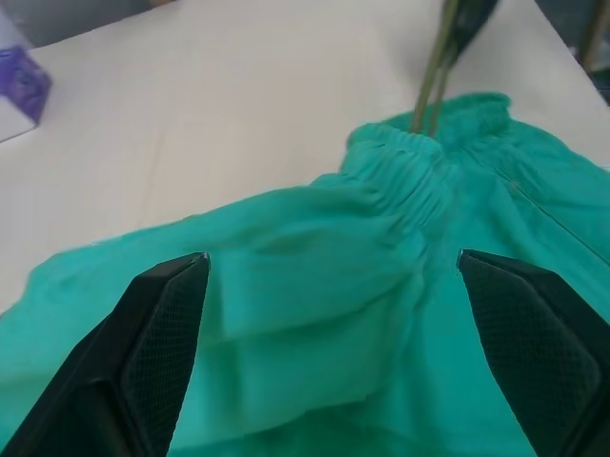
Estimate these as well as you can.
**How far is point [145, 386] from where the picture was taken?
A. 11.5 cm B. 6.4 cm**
B

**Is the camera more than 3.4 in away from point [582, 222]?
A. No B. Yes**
B

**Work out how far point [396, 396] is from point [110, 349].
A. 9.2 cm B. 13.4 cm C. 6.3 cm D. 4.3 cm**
B

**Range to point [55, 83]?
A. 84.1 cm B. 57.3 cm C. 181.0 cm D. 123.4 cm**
B

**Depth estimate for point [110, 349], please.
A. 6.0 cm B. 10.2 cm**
A

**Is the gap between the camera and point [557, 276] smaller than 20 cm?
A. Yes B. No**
A

